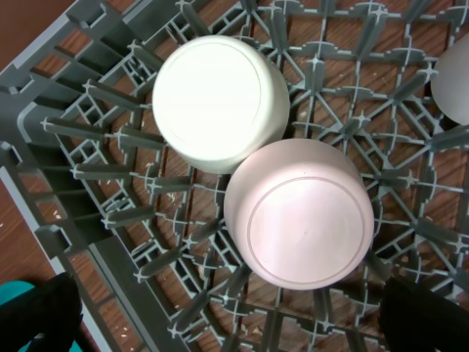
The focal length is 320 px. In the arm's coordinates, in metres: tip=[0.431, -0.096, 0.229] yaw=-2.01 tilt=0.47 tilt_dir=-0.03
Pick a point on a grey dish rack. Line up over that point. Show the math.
Grey dish rack: at (66, 130)
Going straight down, the gripper lands at: (267, 225)
Error right in the picture: about -0.191 m
Error up in the picture: about 0.076 m
Picture right, in the arm's axes = (cos(yaw), sin(yaw)) = (cos(-2.01), sin(-2.01)) = (-0.425, -0.905)
Picture up, in the arm's axes = (-sin(yaw), cos(yaw)) = (0.905, -0.425)
Move = error right * picture right + error up * picture up = -0.191 * (-0.425, -0.905) + 0.076 * (0.905, -0.425) = (0.150, 0.141) m
Goal = tip + move = (0.431, -0.096) + (0.150, 0.141) = (0.581, 0.045) m
Length of the move = sqrt(0.150^2 + 0.141^2) = 0.206 m
Already lined up (within 0.02 m)? 0.206 >= 0.02, so no
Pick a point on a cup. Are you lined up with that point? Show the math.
Cup: at (298, 213)
Going straight down, the gripper lands at: (267, 225)
Error right in the picture: about 0.021 m
Error up in the picture: about 0.009 m
Picture right, in the arm's axes = (cos(yaw), sin(yaw)) = (cos(-2.01), sin(-2.01)) = (-0.425, -0.905)
Picture up, in the arm's axes = (-sin(yaw), cos(yaw)) = (0.905, -0.425)
Move = error right * picture right + error up * picture up = 0.021 * (-0.425, -0.905) + 0.009 * (0.905, -0.425) = (-0.001, -0.023) m
Goal = tip + move = (0.431, -0.096) + (-0.001, -0.023) = (0.430, -0.119) m
Length of the move = sqrt((-0.001)^2 + (-0.023)^2) = 0.023 m
Lined up (within 0.02 m)? 0.023 >= 0.02, so no
